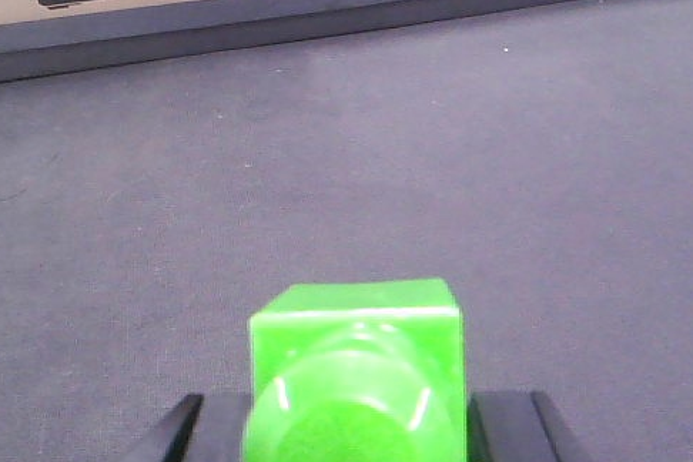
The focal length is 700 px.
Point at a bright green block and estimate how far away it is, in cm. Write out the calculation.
Pixel: (357, 427)
Edge pixels: (242, 449), (465, 445)
Apparent span = sqrt((465 - 242)^2 + (449 - 445)^2) = 223 px
Actual span ≈ 2.9 cm
Depth = focal length * actual span / apparent span = 700 * 2.9 / 223 = 9.1 cm
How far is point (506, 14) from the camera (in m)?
1.068
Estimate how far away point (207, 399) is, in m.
0.114
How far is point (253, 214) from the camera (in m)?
0.725
